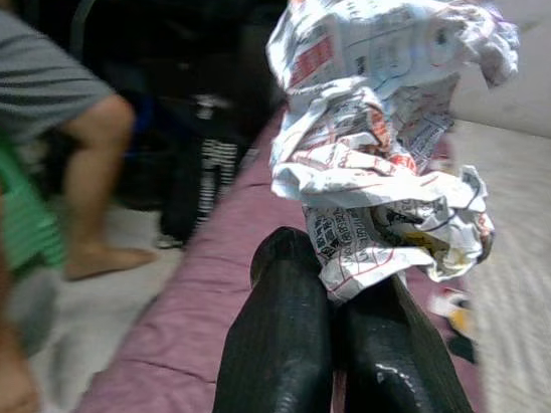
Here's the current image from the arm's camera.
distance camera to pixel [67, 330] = 98 centimeters
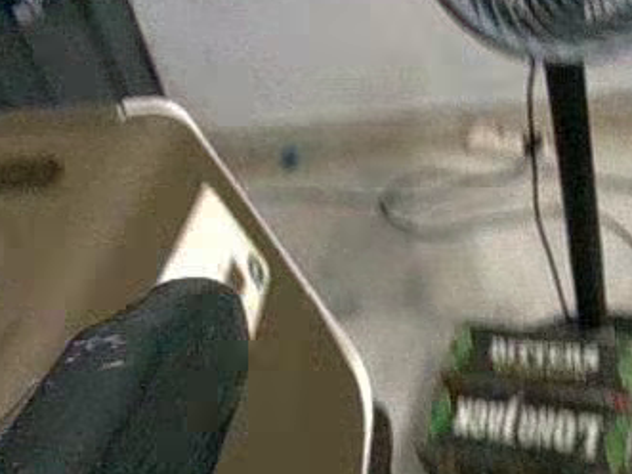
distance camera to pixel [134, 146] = 30 centimeters
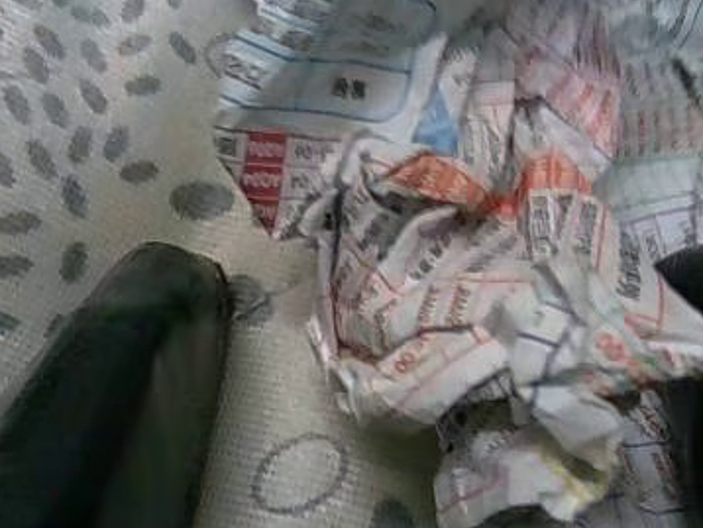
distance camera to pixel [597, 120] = 10 centimeters
